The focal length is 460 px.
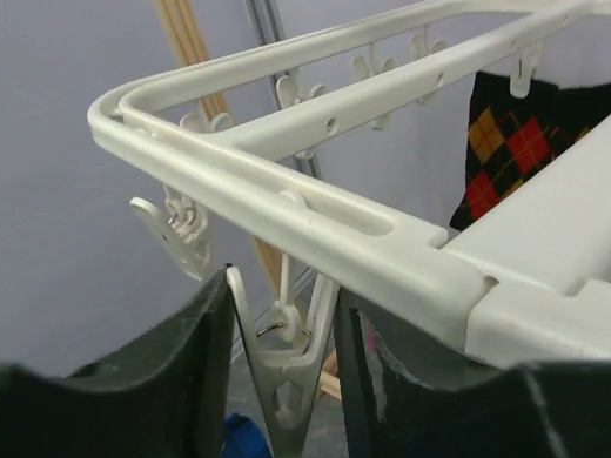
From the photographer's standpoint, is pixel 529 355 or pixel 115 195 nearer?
pixel 529 355

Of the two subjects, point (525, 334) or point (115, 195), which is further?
point (115, 195)

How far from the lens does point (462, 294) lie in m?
0.101

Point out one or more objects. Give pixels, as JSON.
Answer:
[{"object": "black-red-yellow argyle sock", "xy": [516, 146]}, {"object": "hanger", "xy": [304, 199]}, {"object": "empty white clip", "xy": [281, 404]}]

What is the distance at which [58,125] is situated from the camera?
509mm

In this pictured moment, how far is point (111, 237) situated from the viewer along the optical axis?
59.9cm

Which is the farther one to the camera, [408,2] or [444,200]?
[444,200]

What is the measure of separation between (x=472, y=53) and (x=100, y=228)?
0.497 m

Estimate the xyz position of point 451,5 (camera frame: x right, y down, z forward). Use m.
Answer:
(0.112, -0.171, 0.349)

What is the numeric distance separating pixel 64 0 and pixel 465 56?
442 millimetres

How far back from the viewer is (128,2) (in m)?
0.524

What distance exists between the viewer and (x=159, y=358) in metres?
0.079

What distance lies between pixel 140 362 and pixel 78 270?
568 millimetres

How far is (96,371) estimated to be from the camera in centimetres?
7.1

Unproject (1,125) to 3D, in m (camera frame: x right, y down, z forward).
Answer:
(-0.321, -0.110, 0.468)

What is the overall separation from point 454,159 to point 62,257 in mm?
517

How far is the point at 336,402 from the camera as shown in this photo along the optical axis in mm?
635

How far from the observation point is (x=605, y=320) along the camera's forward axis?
0.305ft
